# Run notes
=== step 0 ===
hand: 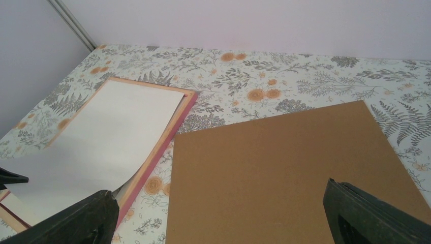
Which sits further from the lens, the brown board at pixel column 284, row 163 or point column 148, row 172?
point column 148, row 172
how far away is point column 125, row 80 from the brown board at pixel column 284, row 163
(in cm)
about 54.4 centimeters
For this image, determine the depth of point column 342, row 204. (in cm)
about 8.2 centimeters
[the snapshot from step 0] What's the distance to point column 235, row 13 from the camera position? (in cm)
about 54.9 centimeters
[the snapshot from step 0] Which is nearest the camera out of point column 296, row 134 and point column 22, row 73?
point column 296, row 134
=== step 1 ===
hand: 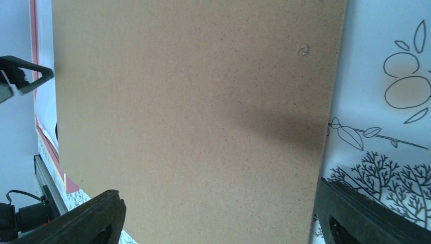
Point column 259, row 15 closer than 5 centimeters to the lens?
nope
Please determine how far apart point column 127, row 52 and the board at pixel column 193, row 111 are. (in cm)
about 10.0 centimeters
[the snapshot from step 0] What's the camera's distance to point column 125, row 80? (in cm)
about 68.9 centimeters
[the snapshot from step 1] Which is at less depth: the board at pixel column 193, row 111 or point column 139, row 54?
the board at pixel column 193, row 111
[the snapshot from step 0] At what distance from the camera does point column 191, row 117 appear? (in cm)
about 53.2 centimeters
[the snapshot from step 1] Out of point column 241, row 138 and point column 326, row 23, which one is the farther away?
point column 241, row 138
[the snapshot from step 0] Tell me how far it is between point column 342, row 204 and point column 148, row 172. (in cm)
about 43.4 centimeters
